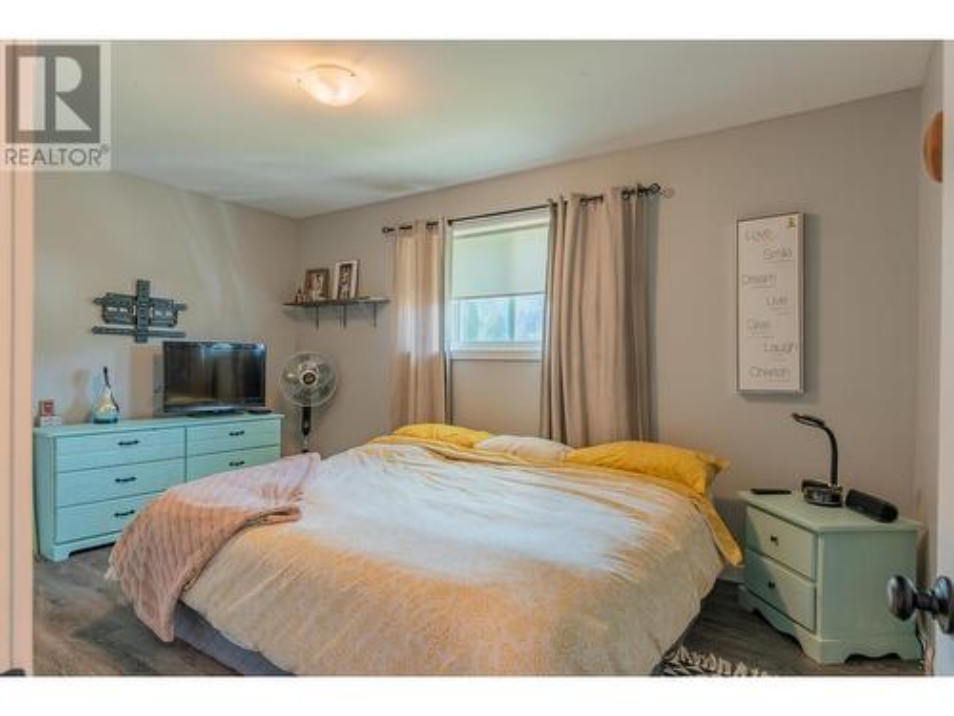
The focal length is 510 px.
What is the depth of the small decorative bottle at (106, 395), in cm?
349.2
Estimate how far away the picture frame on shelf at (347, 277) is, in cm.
449.2
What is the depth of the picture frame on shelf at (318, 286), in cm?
468.0
